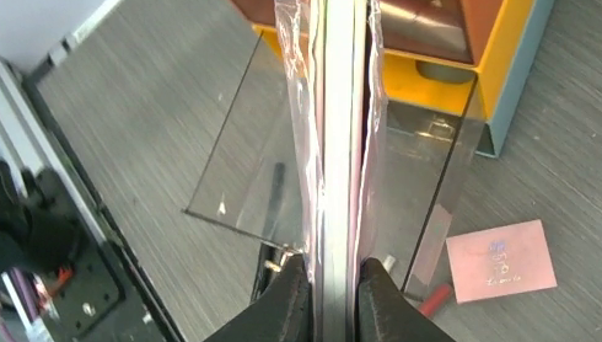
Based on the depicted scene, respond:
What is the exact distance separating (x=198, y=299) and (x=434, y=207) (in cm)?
27.9

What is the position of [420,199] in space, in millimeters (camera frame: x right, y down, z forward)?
(99, 24, 433)

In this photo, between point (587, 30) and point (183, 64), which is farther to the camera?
point (183, 64)

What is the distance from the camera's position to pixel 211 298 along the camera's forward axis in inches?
19.23

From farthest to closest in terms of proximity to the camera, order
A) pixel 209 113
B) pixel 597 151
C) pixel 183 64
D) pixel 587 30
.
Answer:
pixel 183 64
pixel 209 113
pixel 587 30
pixel 597 151

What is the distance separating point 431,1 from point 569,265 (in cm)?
23.3

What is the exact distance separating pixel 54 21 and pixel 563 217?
680 mm

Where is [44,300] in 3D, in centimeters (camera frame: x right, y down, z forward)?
(-26.2, 13.4, 56.0)

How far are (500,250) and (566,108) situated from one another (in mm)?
129

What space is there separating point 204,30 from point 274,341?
55.9cm

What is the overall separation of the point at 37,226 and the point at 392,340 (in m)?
0.500

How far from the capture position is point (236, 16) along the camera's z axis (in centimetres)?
59.1

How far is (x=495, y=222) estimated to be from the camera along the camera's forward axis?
40.6 centimetres

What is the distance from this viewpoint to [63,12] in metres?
0.746

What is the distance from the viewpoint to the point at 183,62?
23.64 inches

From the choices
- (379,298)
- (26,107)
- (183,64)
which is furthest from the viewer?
(26,107)

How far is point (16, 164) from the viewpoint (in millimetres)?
655

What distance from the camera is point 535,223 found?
38.5 centimetres

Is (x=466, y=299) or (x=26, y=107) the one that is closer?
(x=466, y=299)

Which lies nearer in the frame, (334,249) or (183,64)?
(334,249)

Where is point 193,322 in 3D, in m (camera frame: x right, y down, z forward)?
(-0.098, 0.139, 0.488)

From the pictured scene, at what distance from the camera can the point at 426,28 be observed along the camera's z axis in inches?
11.18

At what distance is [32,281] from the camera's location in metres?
0.587
